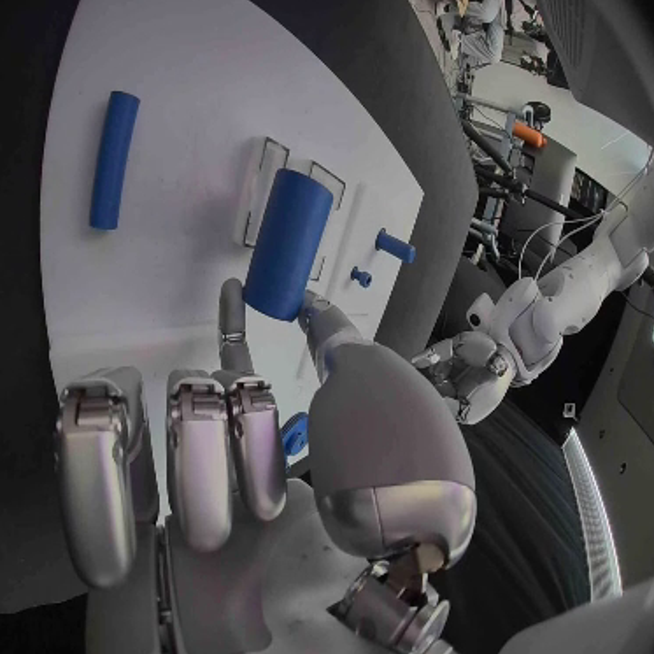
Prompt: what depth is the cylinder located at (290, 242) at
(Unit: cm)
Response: around 11.3 centimetres

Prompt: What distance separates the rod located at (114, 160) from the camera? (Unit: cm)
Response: around 6.5 centimetres

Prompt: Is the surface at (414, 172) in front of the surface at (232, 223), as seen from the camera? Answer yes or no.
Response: no

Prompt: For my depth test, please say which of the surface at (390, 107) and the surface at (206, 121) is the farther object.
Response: the surface at (390, 107)

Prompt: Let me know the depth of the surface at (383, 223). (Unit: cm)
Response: around 25.9 centimetres

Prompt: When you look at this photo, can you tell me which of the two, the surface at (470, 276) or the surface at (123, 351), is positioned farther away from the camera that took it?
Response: the surface at (470, 276)

